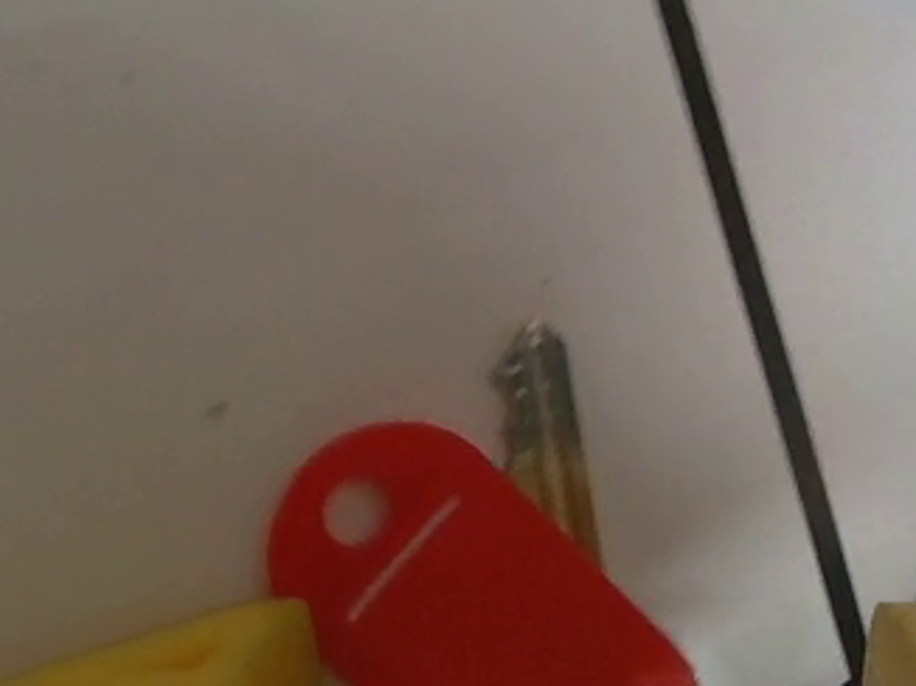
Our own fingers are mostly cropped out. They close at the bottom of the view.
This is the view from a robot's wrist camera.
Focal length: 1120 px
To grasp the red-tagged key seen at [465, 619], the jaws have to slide left.
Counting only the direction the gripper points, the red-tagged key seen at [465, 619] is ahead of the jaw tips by 0.6 cm.
